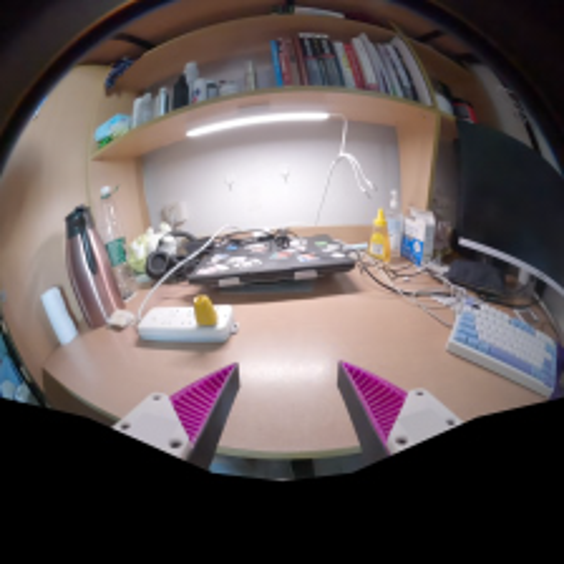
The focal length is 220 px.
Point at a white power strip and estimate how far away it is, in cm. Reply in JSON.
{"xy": [162, 323], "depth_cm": 33.9}
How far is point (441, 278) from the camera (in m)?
0.426
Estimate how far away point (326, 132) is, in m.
0.702
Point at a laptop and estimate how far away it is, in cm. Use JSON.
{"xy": [230, 263], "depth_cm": 49.2}
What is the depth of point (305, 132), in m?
0.706
